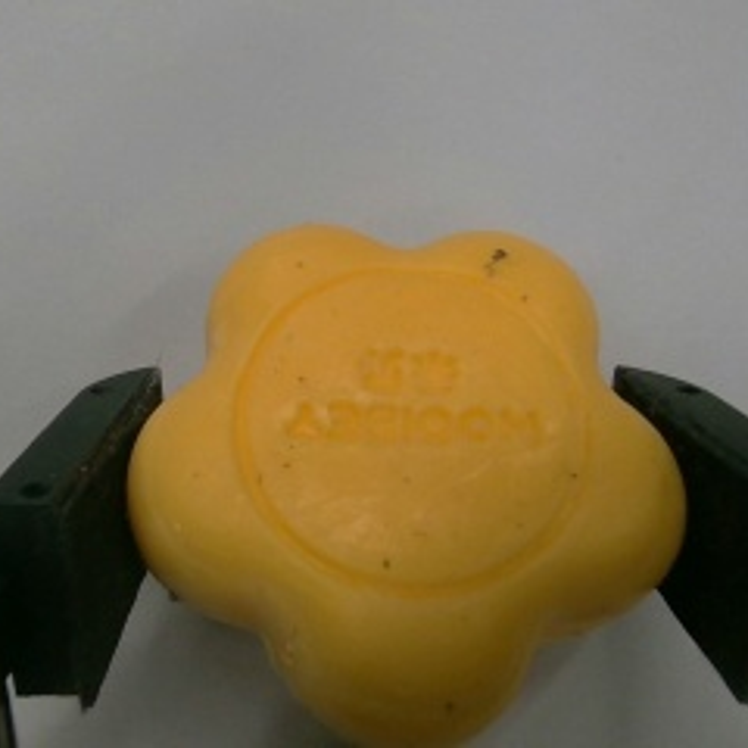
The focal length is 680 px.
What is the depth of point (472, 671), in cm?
6.3
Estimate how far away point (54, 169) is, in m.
0.132
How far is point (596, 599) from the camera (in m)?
0.068
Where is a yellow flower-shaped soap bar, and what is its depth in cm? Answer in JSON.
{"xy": [409, 490], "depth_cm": 6.6}
